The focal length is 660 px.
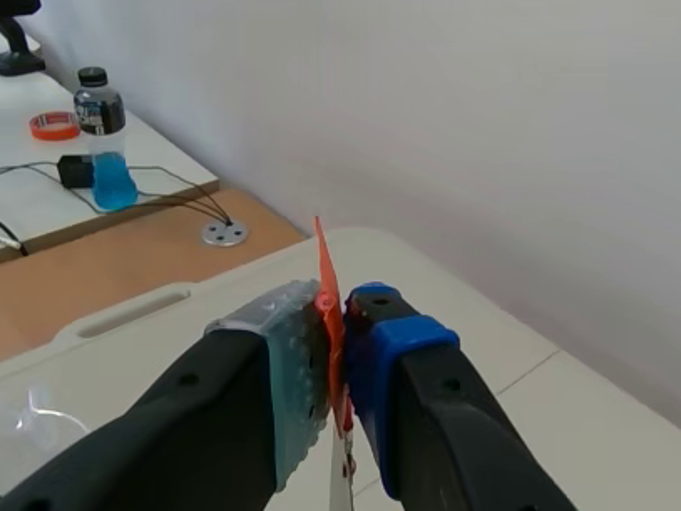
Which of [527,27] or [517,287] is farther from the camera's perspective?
[517,287]

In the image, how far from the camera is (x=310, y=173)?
1025 millimetres

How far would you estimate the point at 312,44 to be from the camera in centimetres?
91.5

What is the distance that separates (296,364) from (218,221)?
1022 millimetres

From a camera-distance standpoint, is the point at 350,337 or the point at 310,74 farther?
the point at 310,74

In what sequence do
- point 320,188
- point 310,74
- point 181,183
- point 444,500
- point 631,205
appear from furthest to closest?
point 181,183, point 320,188, point 310,74, point 631,205, point 444,500

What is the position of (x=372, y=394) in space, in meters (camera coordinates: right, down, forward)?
(0.005, 0.023, 0.109)

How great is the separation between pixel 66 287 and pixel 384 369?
0.947 meters

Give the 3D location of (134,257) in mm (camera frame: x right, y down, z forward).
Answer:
(-309, 4, 1025)

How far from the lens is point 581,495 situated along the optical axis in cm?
45.4

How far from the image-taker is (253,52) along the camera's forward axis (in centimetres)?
102.6

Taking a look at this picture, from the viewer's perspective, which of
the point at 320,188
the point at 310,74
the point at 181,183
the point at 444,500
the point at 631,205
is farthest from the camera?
the point at 181,183

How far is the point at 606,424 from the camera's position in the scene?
50.7cm

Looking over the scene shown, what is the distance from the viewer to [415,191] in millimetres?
858

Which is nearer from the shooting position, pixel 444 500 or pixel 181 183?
pixel 444 500

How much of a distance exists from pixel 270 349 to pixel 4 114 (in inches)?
56.91

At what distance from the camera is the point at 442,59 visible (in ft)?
2.440

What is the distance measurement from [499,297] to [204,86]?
665 millimetres

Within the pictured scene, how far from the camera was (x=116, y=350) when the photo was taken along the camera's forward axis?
55.7cm

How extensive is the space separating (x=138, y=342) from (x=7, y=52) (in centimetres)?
129.1

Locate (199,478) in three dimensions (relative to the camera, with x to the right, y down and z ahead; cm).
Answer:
(-1.8, 2.9, 8.4)

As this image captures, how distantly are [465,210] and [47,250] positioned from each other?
2.099 ft

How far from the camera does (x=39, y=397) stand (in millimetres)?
511
